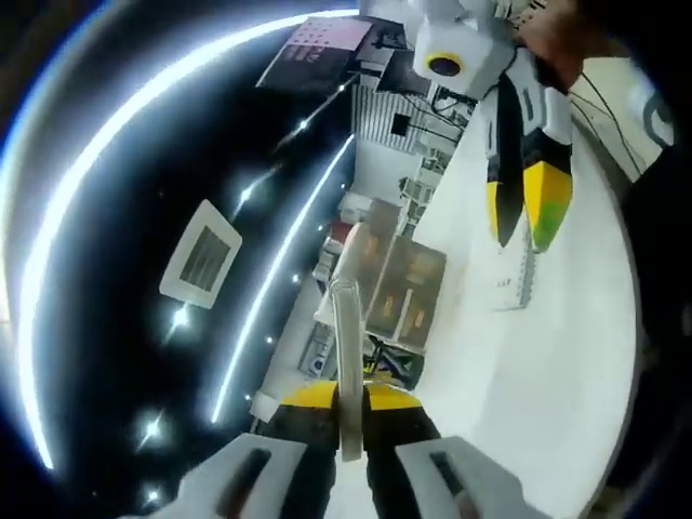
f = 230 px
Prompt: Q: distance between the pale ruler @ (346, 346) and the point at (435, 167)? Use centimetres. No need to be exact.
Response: 463 centimetres

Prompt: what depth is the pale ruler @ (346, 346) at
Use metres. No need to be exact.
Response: 0.09 metres

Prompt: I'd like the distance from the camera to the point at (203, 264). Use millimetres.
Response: 1949 millimetres

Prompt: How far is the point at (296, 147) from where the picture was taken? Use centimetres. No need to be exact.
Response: 329 centimetres

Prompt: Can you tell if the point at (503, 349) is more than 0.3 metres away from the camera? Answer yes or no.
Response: no

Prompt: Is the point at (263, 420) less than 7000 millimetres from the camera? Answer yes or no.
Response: yes

